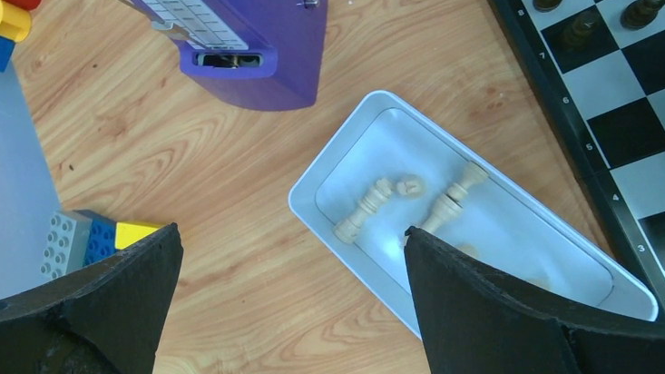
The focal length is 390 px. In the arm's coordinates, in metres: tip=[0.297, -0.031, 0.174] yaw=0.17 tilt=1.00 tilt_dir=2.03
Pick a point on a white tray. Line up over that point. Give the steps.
White tray: pixel (389, 143)
Where the gripper would land: (377, 223)
Error right in the image ≈ 0.009 m
Error up in the image ≈ 0.059 m
Image right, in the arm's axes = (cos(yaw), sin(yaw)) = (cos(0.17), sin(0.17)) = (0.986, 0.169)
Image up, in the arm's axes = (-sin(yaw), cos(yaw)) = (-0.169, 0.986)
Move = error right * image right + error up * image up = 0.009 * (0.986, 0.169) + 0.059 * (-0.169, 0.986) = (-0.001, 0.060) m
New position = tip + move = (0.297, -0.031) + (-0.001, 0.060) = (0.296, 0.029) m
Distance to move = sqrt((-0.001)^2 + 0.060^2) = 0.060 m
Lined up to begin with (within 0.02 m)? 0.060 >= 0.02, so no
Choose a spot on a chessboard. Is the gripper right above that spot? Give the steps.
Chessboard: pixel (590, 31)
Where the gripper would land: (377, 223)
Error right in the image ≈ 0.127 m
Error up in the image ≈ 0.112 m
Image right, in the arm's axes = (cos(yaw), sin(yaw)) = (cos(0.17), sin(0.17)) = (0.986, 0.169)
Image up, in the arm's axes = (-sin(yaw), cos(yaw)) = (-0.169, 0.986)
Move = error right * image right + error up * image up = 0.127 * (0.986, 0.169) + 0.112 * (-0.169, 0.986) = (0.106, 0.132) m
New position = tip + move = (0.297, -0.031) + (0.106, 0.132) = (0.403, 0.101) m
Distance to move = sqrt(0.106^2 + 0.132^2) = 0.169 m
Lined up (within 0.02 m)? 0.169 >= 0.02, so no
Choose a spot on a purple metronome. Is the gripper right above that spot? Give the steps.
Purple metronome: pixel (239, 16)
Where the gripper would land: (377, 223)
Error right in the image ≈ -0.057 m
Error up in the image ≈ 0.118 m
Image right, in the arm's axes = (cos(yaw), sin(yaw)) = (cos(0.17), sin(0.17)) = (0.986, 0.169)
Image up, in the arm's axes = (-sin(yaw), cos(yaw)) = (-0.169, 0.986)
Move = error right * image right + error up * image up = -0.057 * (0.986, 0.169) + 0.118 * (-0.169, 0.986) = (-0.076, 0.107) m
New position = tip + move = (0.297, -0.031) + (-0.076, 0.107) = (0.221, 0.076) m
Distance to move = sqrt((-0.076)^2 + 0.107^2) = 0.131 m
Lined up (within 0.02 m)? 0.131 >= 0.02, so no
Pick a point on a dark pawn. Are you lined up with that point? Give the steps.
Dark pawn: pixel (640, 13)
Where the gripper would land: (377, 223)
Error right in the image ≈ 0.152 m
Error up in the image ≈ 0.121 m
Image right, in the arm's axes = (cos(yaw), sin(yaw)) = (cos(0.17), sin(0.17)) = (0.986, 0.169)
Image up, in the arm's axes = (-sin(yaw), cos(yaw)) = (-0.169, 0.986)
Move = error right * image right + error up * image up = 0.152 * (0.986, 0.169) + 0.121 * (-0.169, 0.986) = (0.129, 0.145) m
New position = tip + move = (0.297, -0.031) + (0.129, 0.145) = (0.426, 0.114) m
Distance to move = sqrt(0.129^2 + 0.145^2) = 0.194 m
Lined up (within 0.02 m)? 0.194 >= 0.02, so no
